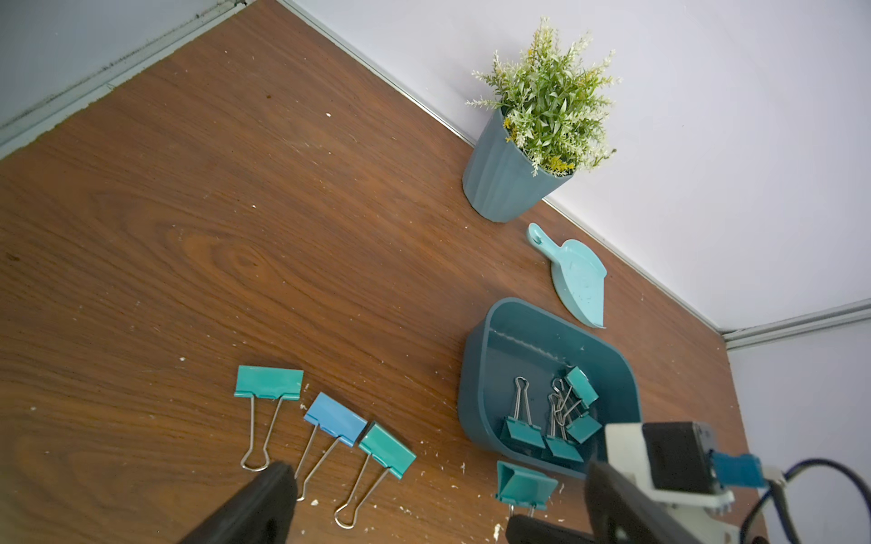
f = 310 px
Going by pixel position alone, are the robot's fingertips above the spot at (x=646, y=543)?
yes
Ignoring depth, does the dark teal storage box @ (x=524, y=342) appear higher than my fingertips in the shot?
yes
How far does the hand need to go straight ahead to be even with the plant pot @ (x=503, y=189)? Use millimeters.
379
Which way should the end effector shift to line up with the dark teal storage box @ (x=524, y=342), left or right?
right
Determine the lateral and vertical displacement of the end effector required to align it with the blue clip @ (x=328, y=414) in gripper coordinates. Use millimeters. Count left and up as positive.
(+97, -133)
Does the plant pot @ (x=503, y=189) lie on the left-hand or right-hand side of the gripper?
right
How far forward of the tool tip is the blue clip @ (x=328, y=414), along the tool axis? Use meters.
0.137
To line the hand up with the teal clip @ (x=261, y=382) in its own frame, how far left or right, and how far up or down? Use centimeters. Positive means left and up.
(+15.1, -9.9)
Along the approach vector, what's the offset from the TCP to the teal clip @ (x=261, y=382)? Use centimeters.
14.0
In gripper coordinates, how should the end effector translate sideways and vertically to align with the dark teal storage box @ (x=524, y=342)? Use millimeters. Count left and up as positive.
(-124, -168)
